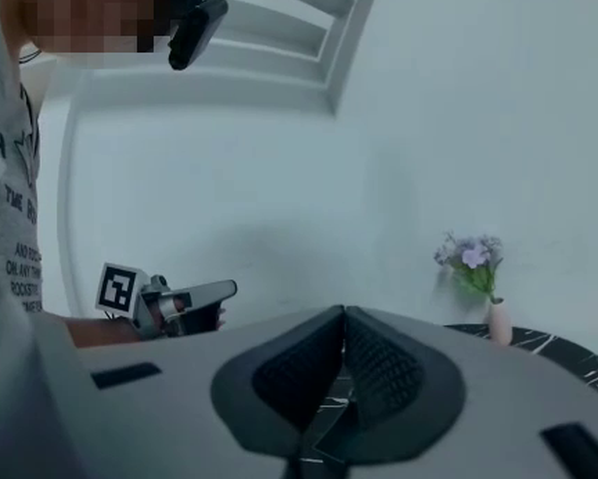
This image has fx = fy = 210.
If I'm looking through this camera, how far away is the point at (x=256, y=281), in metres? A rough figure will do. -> 0.62
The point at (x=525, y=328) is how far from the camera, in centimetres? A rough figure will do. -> 34
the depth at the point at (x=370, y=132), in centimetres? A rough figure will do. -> 65
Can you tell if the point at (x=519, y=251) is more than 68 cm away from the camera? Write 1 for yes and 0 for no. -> 0
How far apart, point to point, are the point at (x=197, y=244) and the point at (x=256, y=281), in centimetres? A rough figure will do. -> 19
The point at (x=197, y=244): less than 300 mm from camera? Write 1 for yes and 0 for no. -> 0
